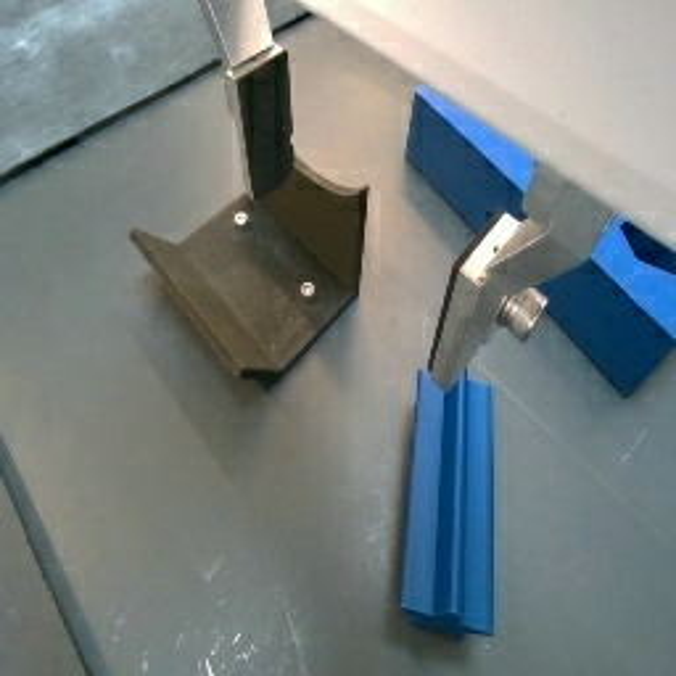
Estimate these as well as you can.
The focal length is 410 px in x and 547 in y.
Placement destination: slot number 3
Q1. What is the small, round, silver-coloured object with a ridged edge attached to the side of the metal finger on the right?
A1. A metal thumbscrew

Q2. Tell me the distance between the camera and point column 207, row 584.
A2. 21.5 centimetres

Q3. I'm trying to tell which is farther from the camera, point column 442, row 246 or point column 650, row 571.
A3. Point column 442, row 246

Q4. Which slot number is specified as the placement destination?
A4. The specified destination is slot number 3.

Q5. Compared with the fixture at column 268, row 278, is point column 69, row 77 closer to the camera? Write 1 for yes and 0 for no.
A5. 0

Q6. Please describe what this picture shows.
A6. The picture shows a gripper with two metal fingers above a grey surface, on which there are a grooved blue bar, a black angular fixture and a larger blue piece.

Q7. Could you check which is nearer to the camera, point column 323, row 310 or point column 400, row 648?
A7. Point column 400, row 648

